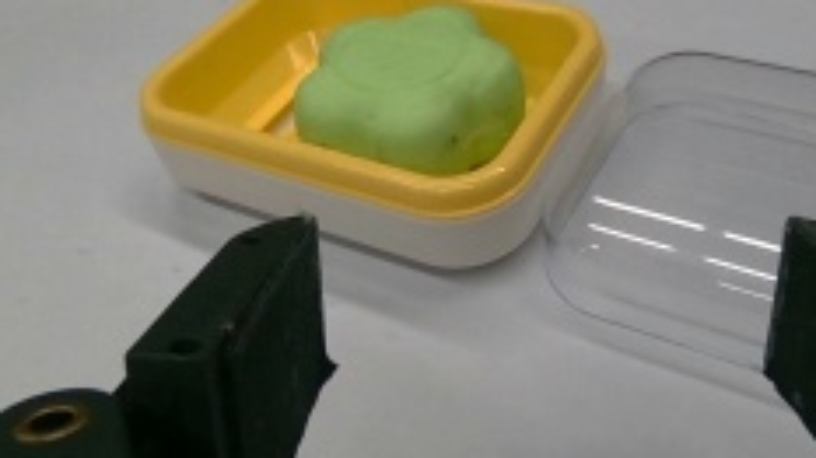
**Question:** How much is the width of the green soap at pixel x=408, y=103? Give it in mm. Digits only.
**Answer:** 62

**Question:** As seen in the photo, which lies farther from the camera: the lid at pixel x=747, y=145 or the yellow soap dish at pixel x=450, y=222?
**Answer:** lid

